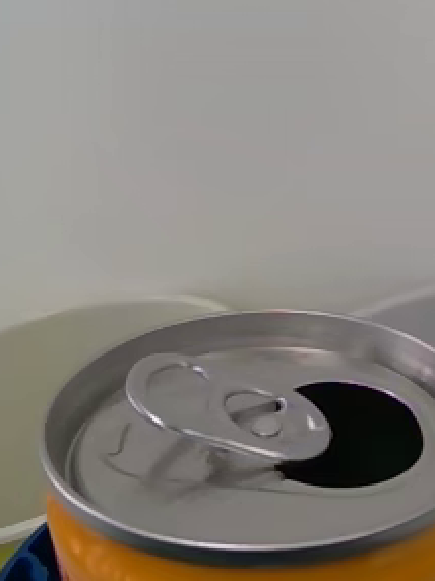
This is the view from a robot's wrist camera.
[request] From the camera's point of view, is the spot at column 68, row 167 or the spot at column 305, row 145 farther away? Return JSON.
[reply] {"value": "spot at column 68, row 167"}
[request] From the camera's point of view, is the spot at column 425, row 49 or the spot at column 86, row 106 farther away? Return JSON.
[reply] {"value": "spot at column 86, row 106"}
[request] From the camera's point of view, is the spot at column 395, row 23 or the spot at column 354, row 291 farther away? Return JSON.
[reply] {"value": "spot at column 354, row 291"}
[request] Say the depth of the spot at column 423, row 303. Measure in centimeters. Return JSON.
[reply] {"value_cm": 36.5}
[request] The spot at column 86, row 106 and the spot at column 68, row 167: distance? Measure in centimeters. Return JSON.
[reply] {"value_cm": 3.7}
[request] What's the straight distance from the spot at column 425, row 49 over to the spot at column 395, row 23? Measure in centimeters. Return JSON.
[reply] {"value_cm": 1.7}
